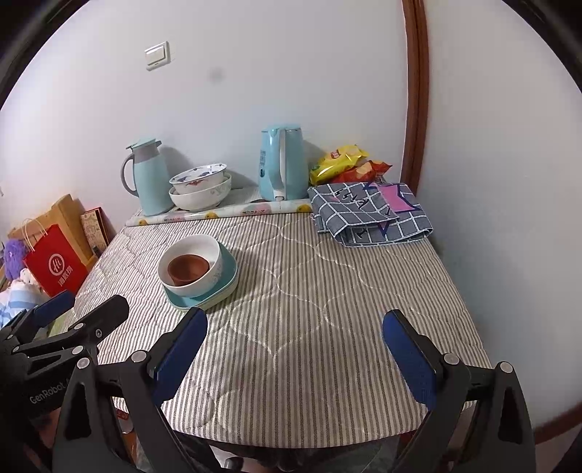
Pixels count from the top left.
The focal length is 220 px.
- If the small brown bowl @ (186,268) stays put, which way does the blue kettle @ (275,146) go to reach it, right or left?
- left
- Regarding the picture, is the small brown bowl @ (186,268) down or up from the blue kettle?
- down
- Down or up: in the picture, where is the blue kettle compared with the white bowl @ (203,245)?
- up
